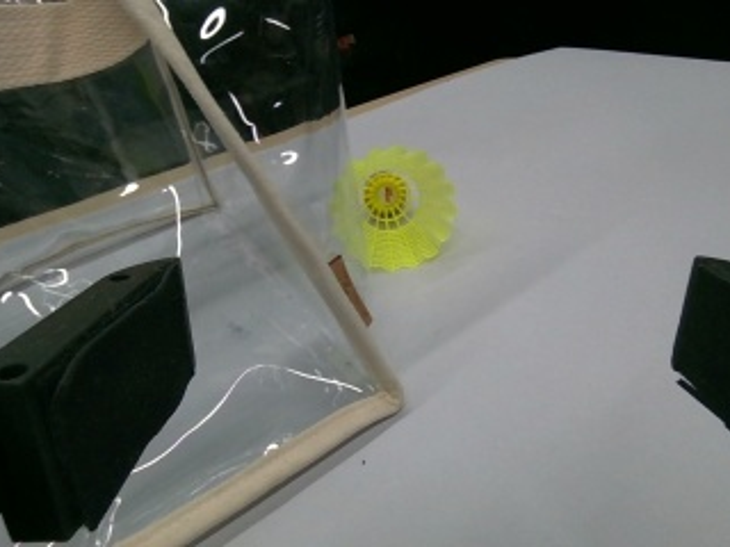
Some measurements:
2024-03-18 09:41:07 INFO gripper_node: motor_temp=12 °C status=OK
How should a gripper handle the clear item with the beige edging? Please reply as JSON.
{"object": "clear plastic item with beige edging", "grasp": "pinch the beige edging", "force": "gentle but firm", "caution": "the clear sheet is flexible and shiny, so it may bend or be hard to see"}
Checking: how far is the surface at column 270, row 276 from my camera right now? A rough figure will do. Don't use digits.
twenty-eight centimetres
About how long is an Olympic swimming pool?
50 metres
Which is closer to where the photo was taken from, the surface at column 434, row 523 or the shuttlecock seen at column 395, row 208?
the surface at column 434, row 523
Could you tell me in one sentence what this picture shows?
A bright yellow shuttlecock sits on a pale surface beside a clear plastic bag or case with beige trim, with two dark gripper fingers at the edges of the view.
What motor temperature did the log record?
12 °C
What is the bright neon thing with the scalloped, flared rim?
A shuttlecock
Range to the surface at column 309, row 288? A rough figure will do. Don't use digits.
twenty-seven centimetres
